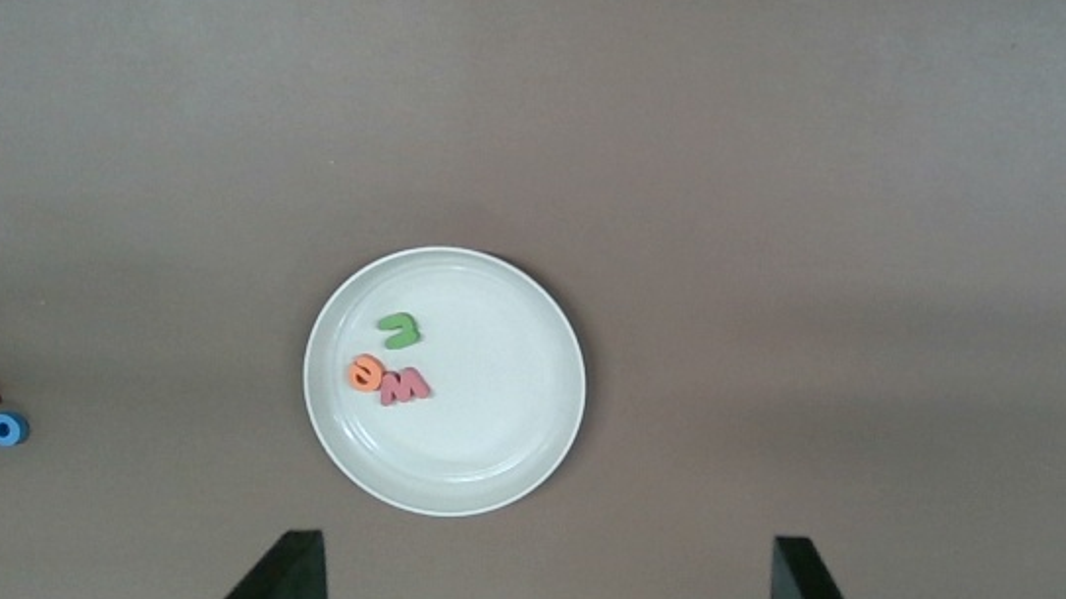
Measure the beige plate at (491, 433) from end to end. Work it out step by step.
Physical span ≈ 20.0 cm
Endpoints: (303, 381), (586, 381)
Span in pixels = 586 - 303 = 283 px
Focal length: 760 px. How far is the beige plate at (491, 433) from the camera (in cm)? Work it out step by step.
Distance = focal length × physical span / span in pixels = 760 × 20.0 / 283 = 53.7 cm
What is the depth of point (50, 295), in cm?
54.6
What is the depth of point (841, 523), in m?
0.581
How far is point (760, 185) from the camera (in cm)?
53.5
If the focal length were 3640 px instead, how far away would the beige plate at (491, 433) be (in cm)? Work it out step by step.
Distance = focal length × physical span / span in pixels = 3640 × 20.0 / 283 = 257.2 cm
